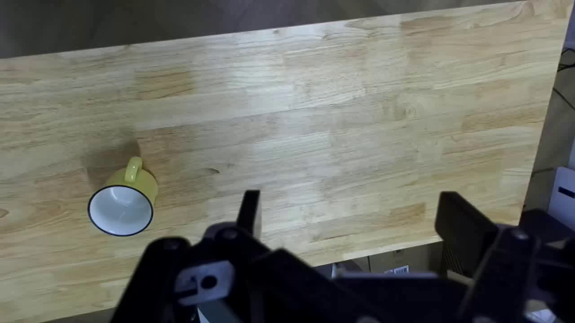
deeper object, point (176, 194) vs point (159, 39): Point (159, 39)
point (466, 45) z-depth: 60.5cm
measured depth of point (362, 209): 71.6cm
